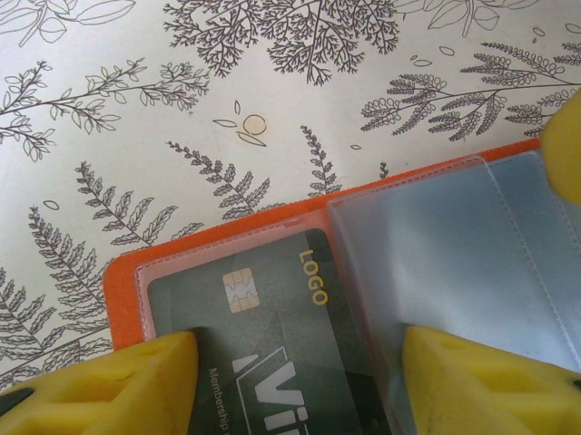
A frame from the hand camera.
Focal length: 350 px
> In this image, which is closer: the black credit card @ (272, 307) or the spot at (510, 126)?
The black credit card @ (272, 307).
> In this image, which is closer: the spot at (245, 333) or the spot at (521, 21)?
The spot at (245, 333).
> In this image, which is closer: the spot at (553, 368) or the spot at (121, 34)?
The spot at (553, 368).
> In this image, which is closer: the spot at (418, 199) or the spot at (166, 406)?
The spot at (166, 406).
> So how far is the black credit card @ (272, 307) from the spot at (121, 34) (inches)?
Approximately 4.2 inches.
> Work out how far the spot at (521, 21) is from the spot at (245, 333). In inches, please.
Approximately 5.6 inches.
